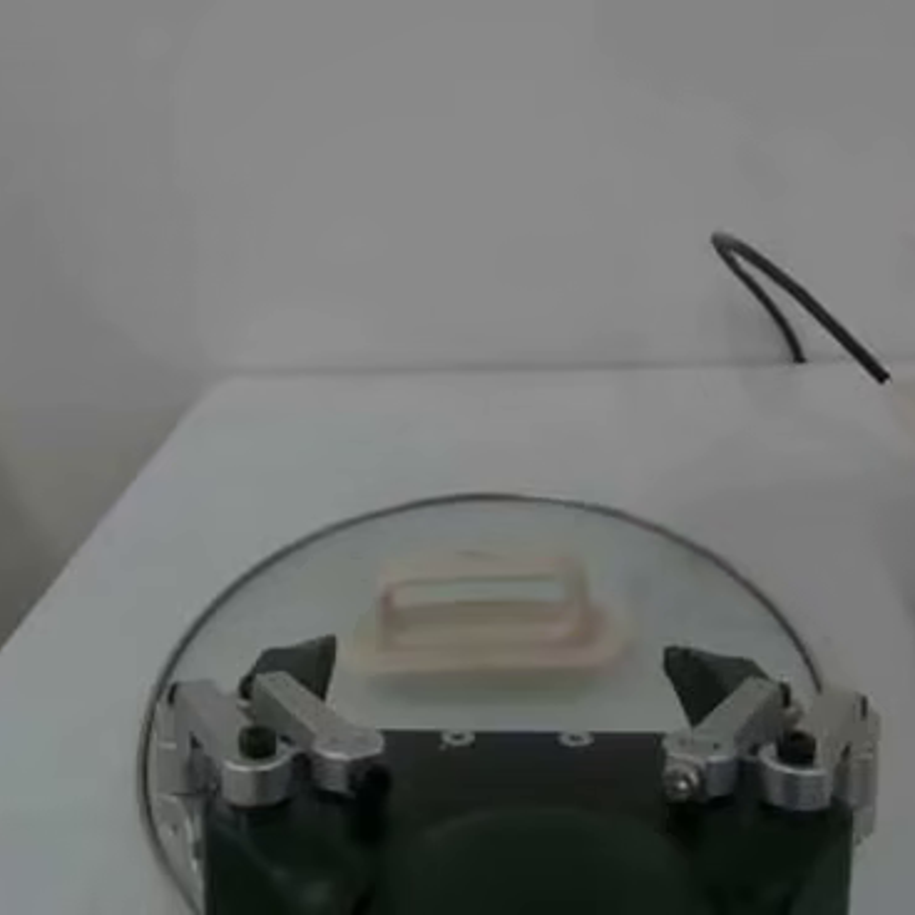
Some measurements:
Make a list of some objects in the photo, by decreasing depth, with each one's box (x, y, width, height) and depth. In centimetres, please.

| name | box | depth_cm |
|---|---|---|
| black power cord | [711, 231, 179, 152] | 51.7 |
| glass pot lid | [139, 495, 679, 408] | 30.5 |

